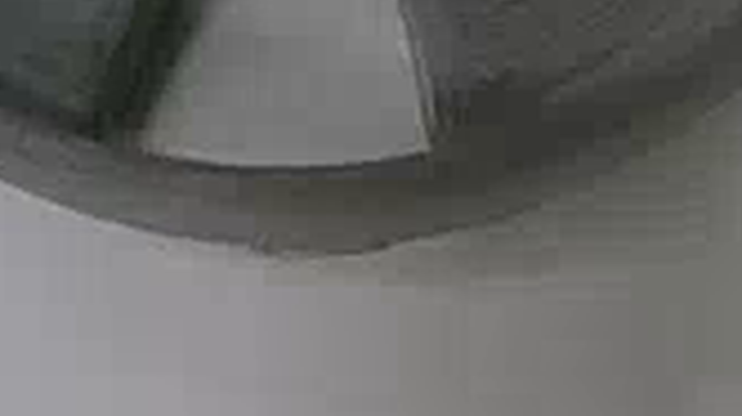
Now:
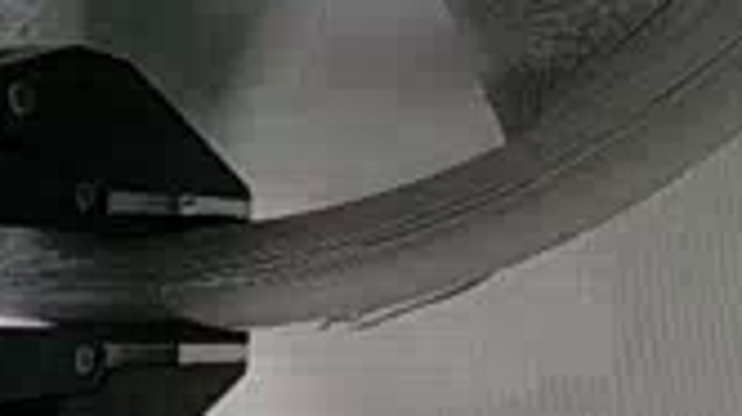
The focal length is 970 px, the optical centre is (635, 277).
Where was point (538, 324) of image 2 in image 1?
[451, 255]
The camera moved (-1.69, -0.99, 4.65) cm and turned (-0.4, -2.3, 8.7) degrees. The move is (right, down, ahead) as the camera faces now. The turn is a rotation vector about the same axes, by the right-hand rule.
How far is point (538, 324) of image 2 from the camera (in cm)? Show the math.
Match in image 1: (451, 255)
Lens distortion: small
Corrected for the turn = (451, 255) rotated by (0.4, 2.3, -8.7) degrees = (489, 273)
Shift in y = 273 - 324 = -51 px
Pixels from centre = 273 - 277 = -4 px
Depth = (focal length * move down - pixels from centre * move ahead) / shift = (970 * (-0.99) - (-4) * 4.65) / (-51) = (-960.3 - (-18.6)) / (-51) = -941.7 / (-51) = 18.5 cm
